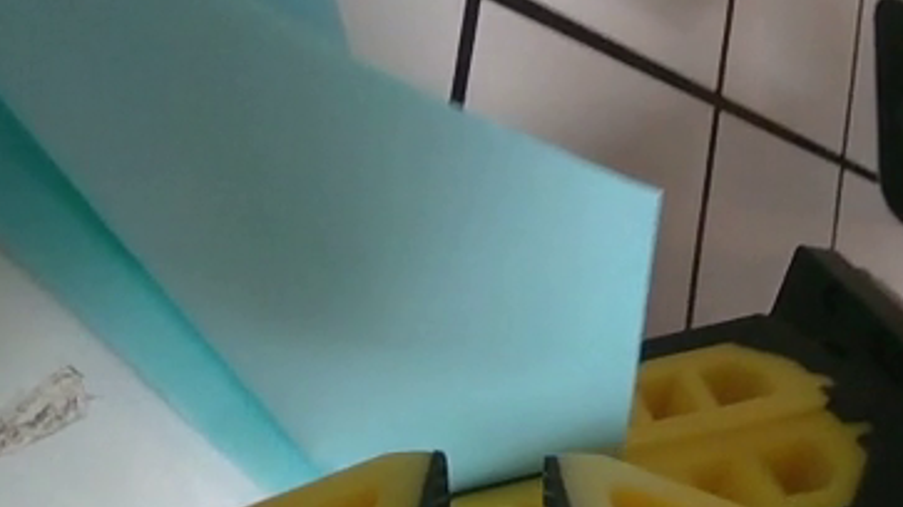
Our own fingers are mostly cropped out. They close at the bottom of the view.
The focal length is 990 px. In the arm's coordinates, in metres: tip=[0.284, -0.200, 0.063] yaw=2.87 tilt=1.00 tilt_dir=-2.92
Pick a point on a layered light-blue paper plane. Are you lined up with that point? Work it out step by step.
Layered light-blue paper plane: at (319, 319)
Spot straight below the gripper: (176, 398)
Error right in the image ≈ 0.007 m
Error up in the image ≈ 0.011 m
Image right, in the arm's axes = (cos(yaw), sin(yaw)) = (cos(2.87), sin(2.87)) = (-0.963, 0.268)
Image up, in the arm's axes = (-sin(yaw), cos(yaw)) = (-0.268, -0.963)
Move = error right × image right + error up × image up = 0.007 × (-0.963, 0.268) + 0.011 × (-0.268, -0.963) = (-0.010, -0.009) m
New position = tip + move = (0.284, -0.200) + (-0.010, -0.009) = (0.274, -0.209) m
Distance to move = √((-0.010)² + (-0.009)²) = 0.013 m
Lined up (within 0.02 m)? 0.013 < 0.02, so yes
